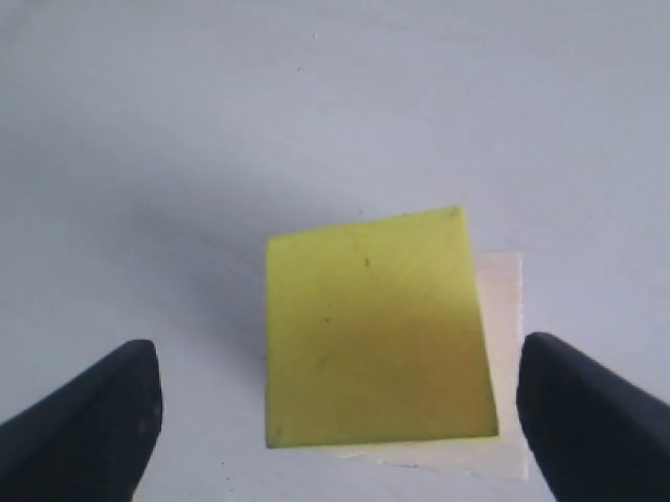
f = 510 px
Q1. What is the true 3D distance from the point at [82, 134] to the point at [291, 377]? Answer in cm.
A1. 34

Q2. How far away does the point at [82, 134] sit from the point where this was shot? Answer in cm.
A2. 41

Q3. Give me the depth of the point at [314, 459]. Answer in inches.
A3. 11

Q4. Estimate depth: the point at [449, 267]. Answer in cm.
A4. 14

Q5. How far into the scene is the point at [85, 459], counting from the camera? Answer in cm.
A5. 9

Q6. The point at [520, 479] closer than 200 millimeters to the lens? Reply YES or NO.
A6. NO.

